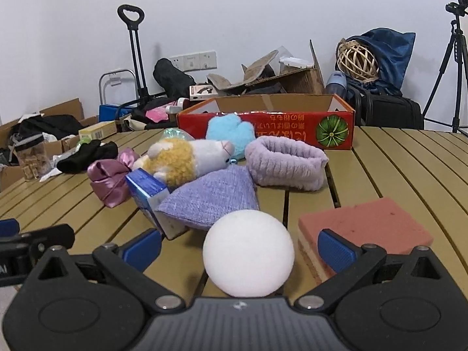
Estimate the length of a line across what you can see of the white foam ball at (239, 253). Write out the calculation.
Physical size ≈ 5.9 cm
Opposite edges: (202, 254), (294, 252)
Apparent size = √((294 − 202)² + (254 − 252)²) = 92 px
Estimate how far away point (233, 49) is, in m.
1.076
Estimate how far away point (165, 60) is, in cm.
109.7
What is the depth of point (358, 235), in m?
0.162
